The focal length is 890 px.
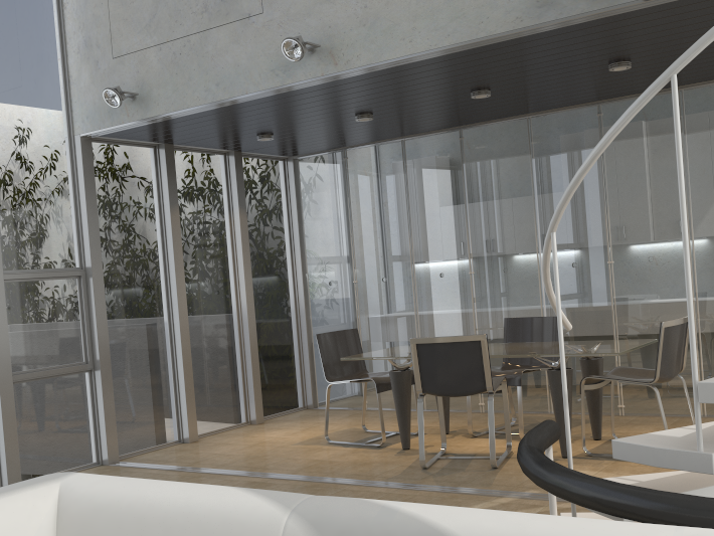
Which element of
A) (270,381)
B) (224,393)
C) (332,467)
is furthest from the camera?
(270,381)

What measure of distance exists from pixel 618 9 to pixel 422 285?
4.28 metres

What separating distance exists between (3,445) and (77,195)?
2.07m

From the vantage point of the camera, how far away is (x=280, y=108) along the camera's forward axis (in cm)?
681

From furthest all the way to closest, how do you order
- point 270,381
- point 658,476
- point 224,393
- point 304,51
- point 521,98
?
point 270,381
point 224,393
point 521,98
point 304,51
point 658,476

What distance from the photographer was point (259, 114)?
699 centimetres

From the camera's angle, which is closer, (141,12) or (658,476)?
(658,476)

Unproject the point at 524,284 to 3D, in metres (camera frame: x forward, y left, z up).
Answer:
(8.11, -1.53, -0.15)

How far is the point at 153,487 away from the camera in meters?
3.03

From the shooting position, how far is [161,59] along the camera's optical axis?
6.71 metres

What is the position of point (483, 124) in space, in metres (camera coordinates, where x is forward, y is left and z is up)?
(8.25, -1.16, 1.32)

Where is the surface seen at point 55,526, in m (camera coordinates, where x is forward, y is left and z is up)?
(3.17, 1.08, -0.92)

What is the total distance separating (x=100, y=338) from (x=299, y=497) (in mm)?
4951

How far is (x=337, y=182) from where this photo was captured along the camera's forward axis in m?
9.21

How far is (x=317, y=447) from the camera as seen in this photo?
7.32 meters

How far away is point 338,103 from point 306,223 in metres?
2.85

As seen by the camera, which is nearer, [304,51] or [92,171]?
[304,51]

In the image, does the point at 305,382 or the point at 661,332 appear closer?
the point at 661,332

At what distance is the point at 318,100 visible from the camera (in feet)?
21.7

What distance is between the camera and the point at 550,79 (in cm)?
655

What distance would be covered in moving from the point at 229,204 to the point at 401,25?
3734 mm

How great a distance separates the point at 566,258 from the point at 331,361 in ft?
7.44

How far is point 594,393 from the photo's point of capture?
21.8ft
